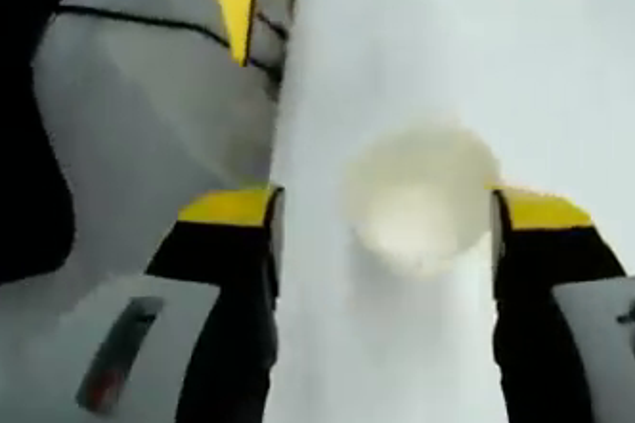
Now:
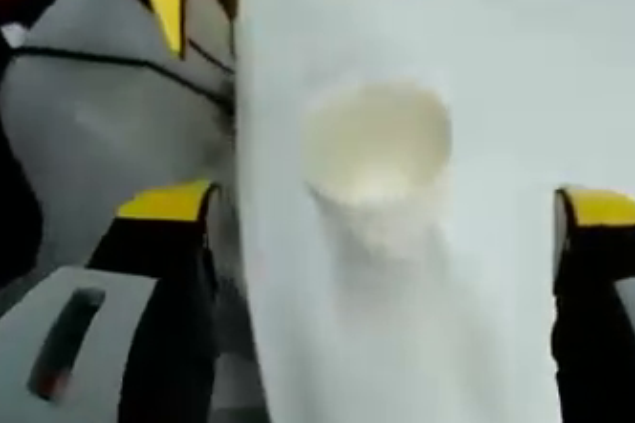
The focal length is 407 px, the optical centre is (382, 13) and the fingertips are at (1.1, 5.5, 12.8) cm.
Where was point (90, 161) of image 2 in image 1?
[127, 130]
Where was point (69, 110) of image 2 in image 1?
[110, 74]
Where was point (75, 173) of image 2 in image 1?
[110, 142]
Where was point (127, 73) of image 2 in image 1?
[175, 37]
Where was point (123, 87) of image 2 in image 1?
[170, 51]
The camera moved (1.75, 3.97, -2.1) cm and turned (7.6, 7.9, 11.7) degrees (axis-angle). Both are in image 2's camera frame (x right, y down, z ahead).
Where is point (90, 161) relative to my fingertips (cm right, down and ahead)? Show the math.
Same point in image 1: (127, 130)
Lens distortion: significant, but it mostly cancels in the depth
With the camera's turn undone = (127, 130) rotated by (-7.6, -7.9, -11.7) degrees = (63, 272)
Parallax in y = 272 − 161 = 111 px
Pixels from centre = 272 − 13 = 259 px
Depth = (focal length × move down − pixels from centre × move ahead) ÷ parallax = (407 × 3.97 − 259 × (-2.1)) ÷ 111 = (1615.79 − (-543.9)) ÷ 111 = 2159.69 ÷ 111 = 19.5 cm
Right of the camera ≈ -18.4 cm
Down from the camera ≈ 9.4 cm
Offset = (right, down, depth) − fingertips = (-18.4, 9.4, 19.5) − (1.1, 5.5, 12.8) = (-19.5, 3.9, 6.7) cm
Between the fingers? no
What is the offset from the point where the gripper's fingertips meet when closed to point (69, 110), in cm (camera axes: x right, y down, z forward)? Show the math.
Same point in image 1: (110, 74)
Lens distortion: significant, but it mostly cancels in the depth
With the camera's turn undone = (110, 74) rotated by (-7.6, -7.9, -11.7) degrees = (34, 210)
Parallax in y = 210 − 110 = 100 px
Pixels from centre = 210 − 13 = 197 px
Depth = (focal length × move down − pixels from centre × move ahead) ÷ parallax = (407 × 3.97 − 197 × (-2.1)) ÷ 100 = (1615.79 − (-413.7)) ÷ 100 = 2029.49 ÷ 100 = 20.3 cm
Right of the camera ≈ -20.5 cm
Down from the camera ≈ 6.4 cm
Offset = (right, down, depth) − fingertips = (-20.5, 6.4, 20.3) − (1.1, 5.5, 12.8) = (-21.6, 0.9, 7.5) cm
Between the fingers? no
